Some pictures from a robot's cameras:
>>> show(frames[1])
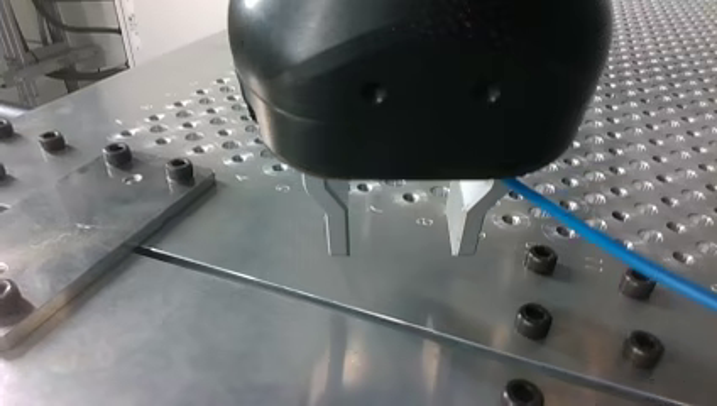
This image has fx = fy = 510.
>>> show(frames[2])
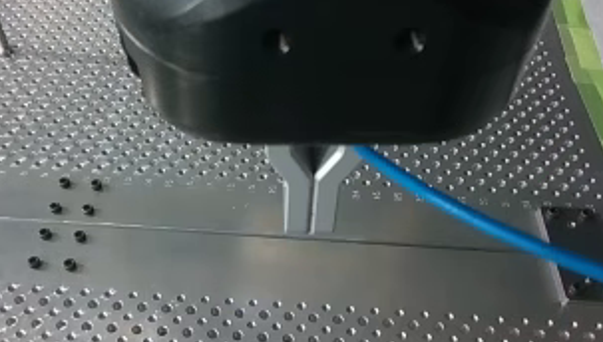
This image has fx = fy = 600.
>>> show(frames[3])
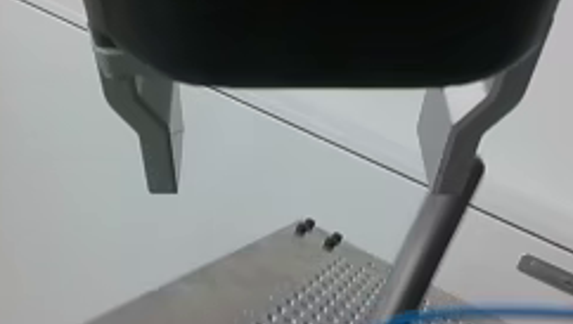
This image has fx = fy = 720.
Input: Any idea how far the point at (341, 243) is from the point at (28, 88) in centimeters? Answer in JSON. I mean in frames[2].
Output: {"estimate_cm": 38.4}
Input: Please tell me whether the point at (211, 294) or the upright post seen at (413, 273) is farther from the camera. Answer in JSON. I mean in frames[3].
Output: {"estimate": "point at (211, 294)"}
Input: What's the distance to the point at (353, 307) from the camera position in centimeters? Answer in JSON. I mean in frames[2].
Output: {"estimate_cm": 49.8}
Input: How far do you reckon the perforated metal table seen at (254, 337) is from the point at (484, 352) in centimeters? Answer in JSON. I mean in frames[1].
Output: {"estimate_cm": 6.4}
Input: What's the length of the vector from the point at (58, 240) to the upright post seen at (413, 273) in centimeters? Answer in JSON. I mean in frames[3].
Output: {"estimate_cm": 123.2}
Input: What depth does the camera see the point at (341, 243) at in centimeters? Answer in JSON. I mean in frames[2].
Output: {"estimate_cm": 54.0}
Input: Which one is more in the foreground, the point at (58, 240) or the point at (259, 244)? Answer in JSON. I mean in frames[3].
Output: {"estimate": "point at (259, 244)"}
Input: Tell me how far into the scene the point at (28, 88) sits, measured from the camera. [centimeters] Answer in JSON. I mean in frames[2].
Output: {"estimate_cm": 65.0}
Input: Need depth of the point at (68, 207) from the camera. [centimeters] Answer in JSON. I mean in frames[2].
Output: {"estimate_cm": 54.6}
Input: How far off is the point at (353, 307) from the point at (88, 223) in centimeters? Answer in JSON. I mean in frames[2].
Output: {"estimate_cm": 24.6}
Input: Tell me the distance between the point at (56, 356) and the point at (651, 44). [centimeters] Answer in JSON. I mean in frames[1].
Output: {"estimate_cm": 45.3}
